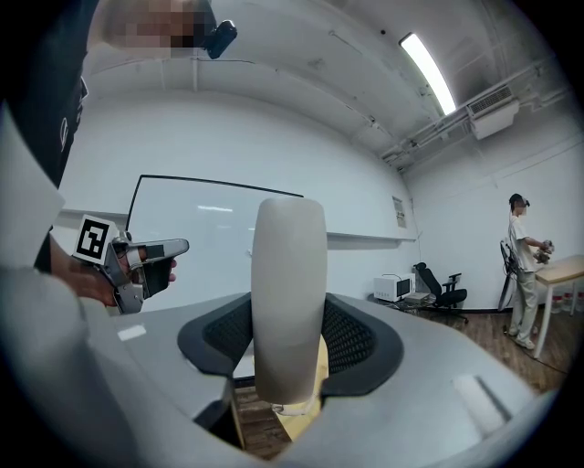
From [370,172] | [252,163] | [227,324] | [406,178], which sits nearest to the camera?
[227,324]

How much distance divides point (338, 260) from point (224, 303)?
5.171ft

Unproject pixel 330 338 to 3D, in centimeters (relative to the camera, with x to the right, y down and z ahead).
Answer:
(2.5, 7.0, 7.5)

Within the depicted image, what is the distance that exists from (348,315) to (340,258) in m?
1.590

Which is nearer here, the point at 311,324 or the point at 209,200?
the point at 311,324

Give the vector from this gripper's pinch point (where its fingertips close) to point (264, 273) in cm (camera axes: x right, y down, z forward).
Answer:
(-1.0, -2.7, -2.5)

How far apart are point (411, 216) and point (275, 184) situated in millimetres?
2831

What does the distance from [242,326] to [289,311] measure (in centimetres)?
3.2

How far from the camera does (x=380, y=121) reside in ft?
5.576

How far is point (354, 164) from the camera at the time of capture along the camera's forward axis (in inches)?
71.46

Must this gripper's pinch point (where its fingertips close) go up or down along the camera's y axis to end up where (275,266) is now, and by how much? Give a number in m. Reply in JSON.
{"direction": "up", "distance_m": 0.032}

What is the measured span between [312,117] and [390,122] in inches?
53.48

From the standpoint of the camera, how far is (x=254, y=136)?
46.62 inches

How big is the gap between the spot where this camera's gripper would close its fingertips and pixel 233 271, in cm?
77.7

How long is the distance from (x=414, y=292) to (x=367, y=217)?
3.618 ft

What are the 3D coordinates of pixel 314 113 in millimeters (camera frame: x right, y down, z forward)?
(325, -1713, 1659)

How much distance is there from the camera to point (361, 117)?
1.618m

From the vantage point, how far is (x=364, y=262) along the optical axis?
1683 mm

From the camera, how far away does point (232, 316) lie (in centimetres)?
6.5

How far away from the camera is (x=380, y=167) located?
2.186 m

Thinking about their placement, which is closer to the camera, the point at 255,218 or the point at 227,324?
the point at 227,324

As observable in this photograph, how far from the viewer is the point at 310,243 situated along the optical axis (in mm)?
85

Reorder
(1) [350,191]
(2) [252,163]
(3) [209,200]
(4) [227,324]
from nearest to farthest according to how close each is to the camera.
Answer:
1. (4) [227,324]
2. (3) [209,200]
3. (2) [252,163]
4. (1) [350,191]

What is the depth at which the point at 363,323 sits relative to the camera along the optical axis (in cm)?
5.2

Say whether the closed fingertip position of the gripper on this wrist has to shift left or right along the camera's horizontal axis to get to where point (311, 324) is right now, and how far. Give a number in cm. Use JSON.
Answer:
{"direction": "right", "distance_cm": 2.0}

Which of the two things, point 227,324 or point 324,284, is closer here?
point 227,324

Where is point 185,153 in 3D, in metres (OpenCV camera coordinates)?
(-0.840, -0.612, 0.846)
